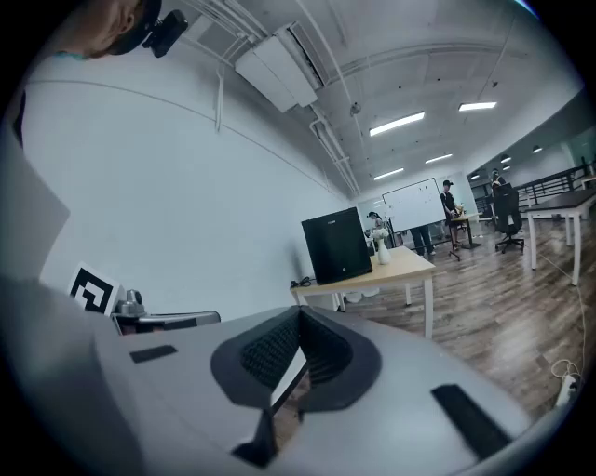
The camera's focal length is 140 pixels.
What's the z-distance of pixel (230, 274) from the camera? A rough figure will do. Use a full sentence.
The estimated depth of pixel (230, 274) from the camera is 73cm.
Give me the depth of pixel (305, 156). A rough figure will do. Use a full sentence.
The depth of pixel (305, 156) is 256cm.
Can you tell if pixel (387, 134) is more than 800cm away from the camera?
nope
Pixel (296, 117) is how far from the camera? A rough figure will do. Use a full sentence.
The distance from the camera to pixel (296, 117) is 248cm.
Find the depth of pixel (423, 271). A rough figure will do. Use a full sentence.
From where the picture was taken, pixel (423, 271) is about 67cm away.
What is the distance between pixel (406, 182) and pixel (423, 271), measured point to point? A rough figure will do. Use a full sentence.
The segment joining pixel (406, 182) and pixel (423, 271) has a length of 547cm.
